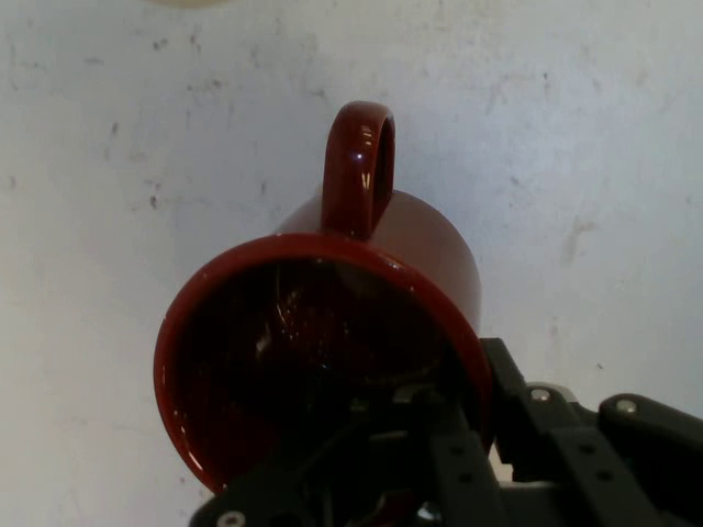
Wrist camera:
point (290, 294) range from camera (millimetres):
225
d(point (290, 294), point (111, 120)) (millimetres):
132
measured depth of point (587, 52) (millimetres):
276
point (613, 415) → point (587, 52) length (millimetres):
190
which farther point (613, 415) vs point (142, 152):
point (142, 152)
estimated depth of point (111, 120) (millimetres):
294
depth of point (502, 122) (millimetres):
280
